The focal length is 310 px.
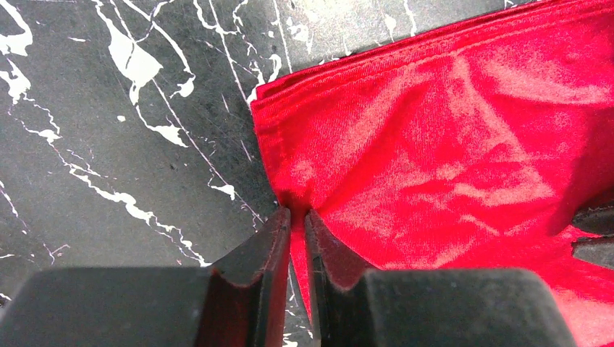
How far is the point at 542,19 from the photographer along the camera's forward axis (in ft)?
0.409

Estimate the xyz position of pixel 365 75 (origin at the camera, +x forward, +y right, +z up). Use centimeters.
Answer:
(12.5, 2.6, 4.0)

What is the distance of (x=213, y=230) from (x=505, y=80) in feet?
0.485

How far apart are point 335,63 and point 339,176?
49mm

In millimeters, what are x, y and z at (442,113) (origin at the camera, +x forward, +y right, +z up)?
(137, 62, 28)

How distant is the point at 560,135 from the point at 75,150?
21.9 cm

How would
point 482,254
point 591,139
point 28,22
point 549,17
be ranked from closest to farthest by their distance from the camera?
point 28,22 → point 549,17 → point 591,139 → point 482,254

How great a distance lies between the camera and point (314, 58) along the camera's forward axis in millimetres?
122

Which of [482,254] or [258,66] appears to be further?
[482,254]

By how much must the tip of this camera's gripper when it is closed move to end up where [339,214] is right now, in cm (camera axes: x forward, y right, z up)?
(0.4, 2.1, -0.1)

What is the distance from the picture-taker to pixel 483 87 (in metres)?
0.134

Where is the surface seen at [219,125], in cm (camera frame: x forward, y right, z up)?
(12.8, -3.4, 2.1)

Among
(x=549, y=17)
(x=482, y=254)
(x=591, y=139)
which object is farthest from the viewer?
(x=482, y=254)

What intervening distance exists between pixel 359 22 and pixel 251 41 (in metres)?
0.042

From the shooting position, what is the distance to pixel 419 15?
12.1cm

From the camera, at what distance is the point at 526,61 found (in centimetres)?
13.2

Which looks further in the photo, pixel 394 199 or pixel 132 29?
pixel 394 199

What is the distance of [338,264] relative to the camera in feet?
0.267

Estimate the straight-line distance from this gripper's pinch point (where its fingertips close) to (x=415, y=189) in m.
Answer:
0.059

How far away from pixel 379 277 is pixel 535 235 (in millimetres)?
194

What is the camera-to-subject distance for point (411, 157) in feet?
0.476

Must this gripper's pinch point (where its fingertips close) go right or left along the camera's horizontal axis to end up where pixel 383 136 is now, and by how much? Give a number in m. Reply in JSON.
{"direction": "right", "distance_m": 0.039}

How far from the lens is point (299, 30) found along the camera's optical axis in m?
0.117

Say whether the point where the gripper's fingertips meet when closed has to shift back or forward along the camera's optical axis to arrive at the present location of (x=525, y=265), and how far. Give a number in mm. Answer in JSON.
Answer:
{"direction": "forward", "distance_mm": 39}

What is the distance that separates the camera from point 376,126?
0.135 metres

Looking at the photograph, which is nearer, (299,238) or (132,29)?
(132,29)

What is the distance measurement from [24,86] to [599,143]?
25.4 centimetres
